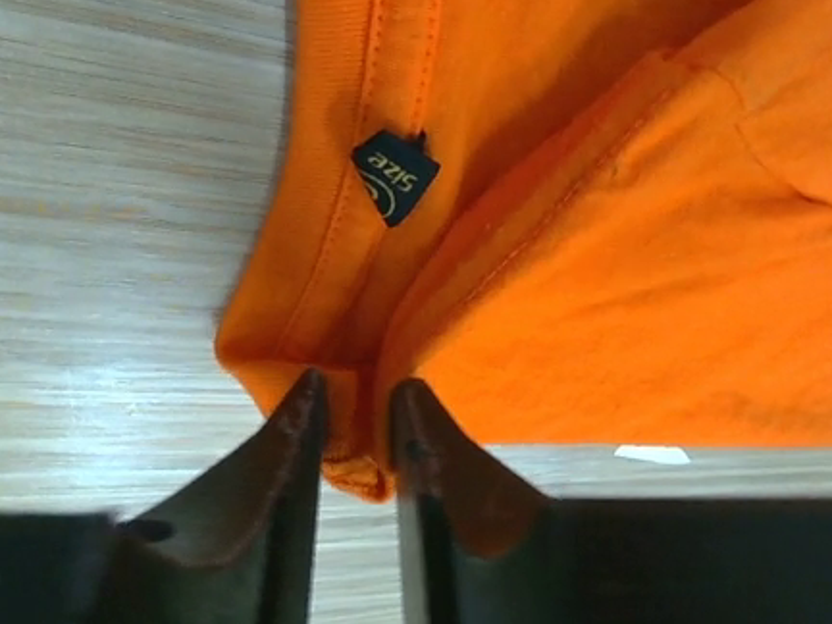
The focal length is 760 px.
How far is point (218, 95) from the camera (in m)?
0.12
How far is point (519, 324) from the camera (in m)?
0.17
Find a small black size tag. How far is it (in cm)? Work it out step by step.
Position in the image: (393, 178)
Edge pixels: (366, 189), (430, 157)
Apparent size = sqrt((430 - 366)**2 + (189 - 157)**2) = 72 px
Actual size ~ 1.3 cm
Depth = focal length * actual size / apparent size = 760 * 1.3 / 72 = 13.7 cm
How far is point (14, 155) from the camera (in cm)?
11.9
